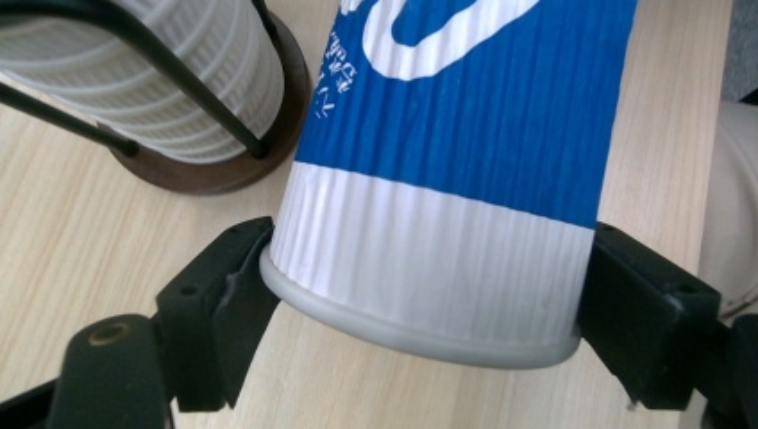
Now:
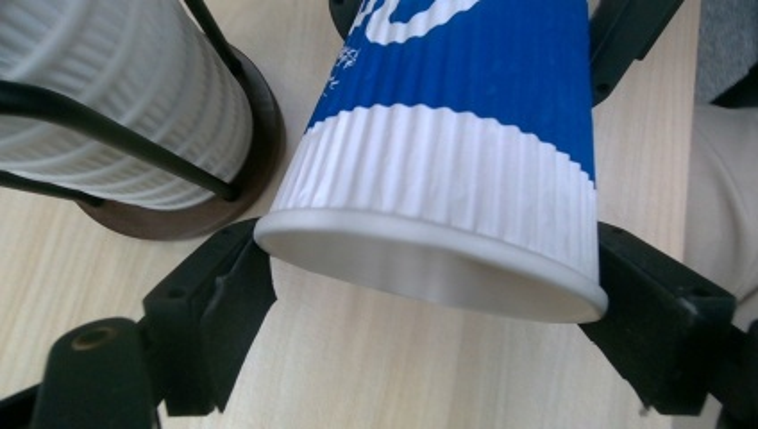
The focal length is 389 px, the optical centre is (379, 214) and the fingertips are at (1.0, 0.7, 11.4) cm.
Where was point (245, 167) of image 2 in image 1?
[275, 125]
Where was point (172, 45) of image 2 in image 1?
out of view
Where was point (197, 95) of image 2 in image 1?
[239, 43]
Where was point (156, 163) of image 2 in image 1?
[199, 106]
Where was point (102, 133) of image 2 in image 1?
[159, 62]
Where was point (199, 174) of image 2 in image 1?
[235, 124]
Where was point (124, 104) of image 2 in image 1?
[176, 38]
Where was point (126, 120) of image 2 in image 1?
[177, 54]
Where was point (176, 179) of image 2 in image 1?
[212, 127]
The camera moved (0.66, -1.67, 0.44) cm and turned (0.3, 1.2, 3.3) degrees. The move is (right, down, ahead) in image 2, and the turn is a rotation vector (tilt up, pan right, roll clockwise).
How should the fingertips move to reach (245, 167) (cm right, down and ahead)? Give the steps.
Same point in image 1: (275, 125)
Lens distortion: small
With the camera's turn undone = (275, 125) rotated by (-0.3, -1.2, -3.3) degrees = (261, 133)
Shift in y = 133 - 167 = -34 px
Pixels from centre = 133 - 214 = -81 px
Depth = (focal length * move down - pixels from centre * move ahead) / shift = (389 * (-1.67) - (-81) * 0.44) / (-34) = (-649.63 - (-35.64)) / (-34) = -613.99 / (-34) = 18.1 cm
Right of the camera = (x - centre x) * depth / focal length = (245 - 379) * 18.1 / 389 = -6.2 cm
Down from the camera = (y - centre y) * depth / focal length = (167 - 214) * 18.1 / 389 = -2.2 cm
Offset = (right, down, depth) - fingertips = (-6.2, -2.2, 18.1) - (1.0, 0.7, 11.4) = (-7.2, -2.9, 6.7) cm
If I closed now, would that point be between the fingertips? no
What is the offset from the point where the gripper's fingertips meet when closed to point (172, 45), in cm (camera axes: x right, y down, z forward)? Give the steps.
Same point in image 1: out of view, so can't triangulate
Depth by eye ~ 11.7 cm
Right of the camera = (x - centre x) * depth / focal length = (172 - 379) * 11.7 / 389 = -6.2 cm
Down from the camera = (y - centre y) * depth / focal length = (45 - 214) * 11.7 / 389 = -5.1 cm
Offset = (right, down, depth) - fingertips = (-6.2, -5.1, 11.7) - (1.0, 0.7, 11.4) = (-7.2, -5.8, 0.3) cm
If I closed now, would that point be between the fingertips? no
